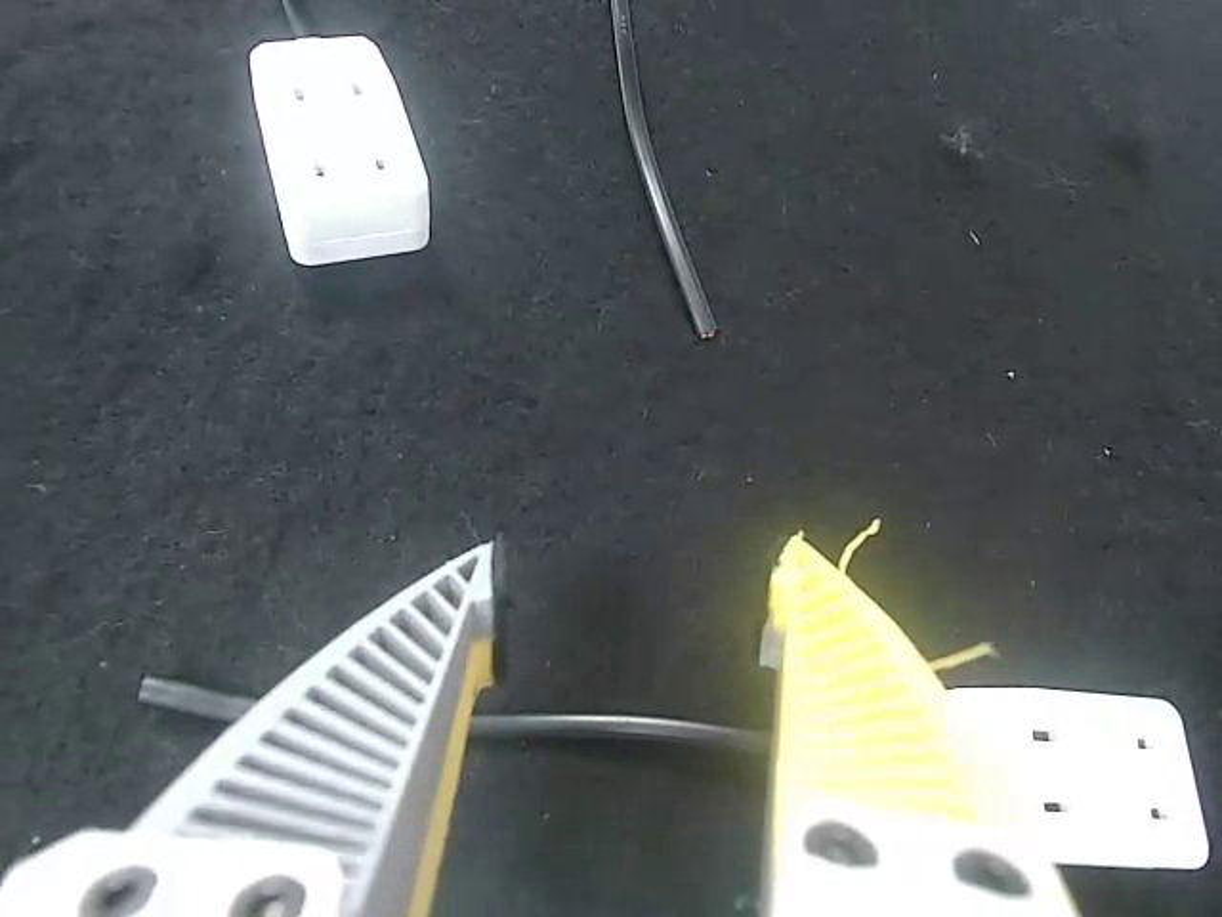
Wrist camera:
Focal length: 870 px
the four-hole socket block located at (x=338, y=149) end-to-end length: 5 cm.
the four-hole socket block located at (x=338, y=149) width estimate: 3 cm.
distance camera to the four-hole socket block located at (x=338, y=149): 18 cm.
